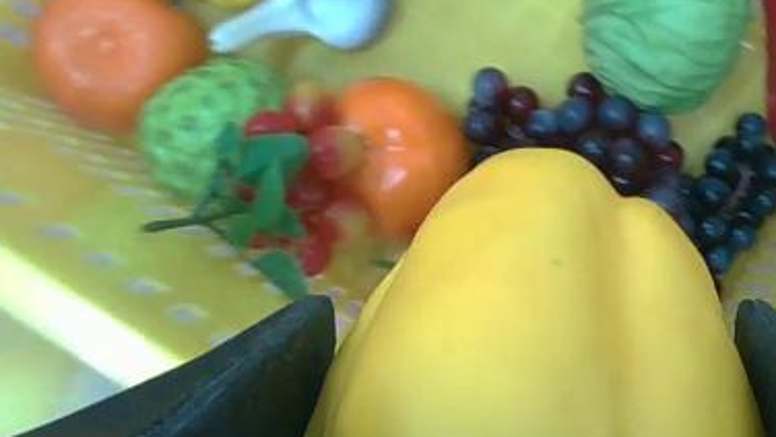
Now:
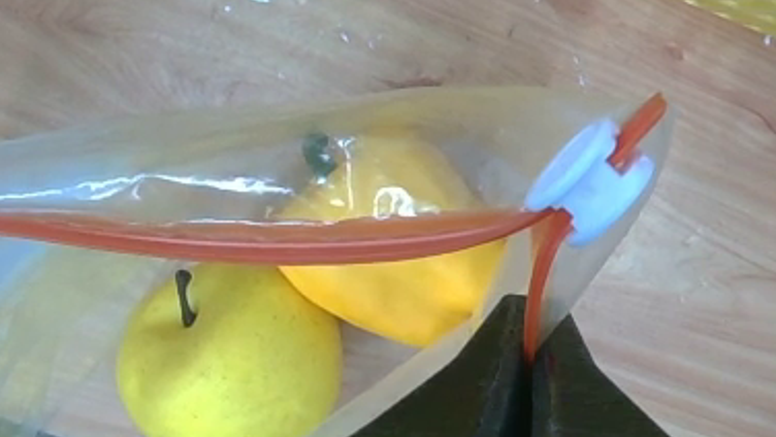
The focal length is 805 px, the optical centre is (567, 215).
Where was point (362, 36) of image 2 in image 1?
hidden
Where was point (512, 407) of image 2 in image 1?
on the gripper
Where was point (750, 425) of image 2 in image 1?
out of view
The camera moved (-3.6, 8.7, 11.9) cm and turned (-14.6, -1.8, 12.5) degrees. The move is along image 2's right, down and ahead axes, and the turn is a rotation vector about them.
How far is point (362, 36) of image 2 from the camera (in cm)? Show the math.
Match in image 1: hidden, so can't triangulate
Depth by eye ≈ 33.8 cm
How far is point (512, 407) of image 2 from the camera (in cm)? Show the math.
Match in image 1: it moves with the camera, so can't triangulate
Depth by eye ≈ 9.4 cm
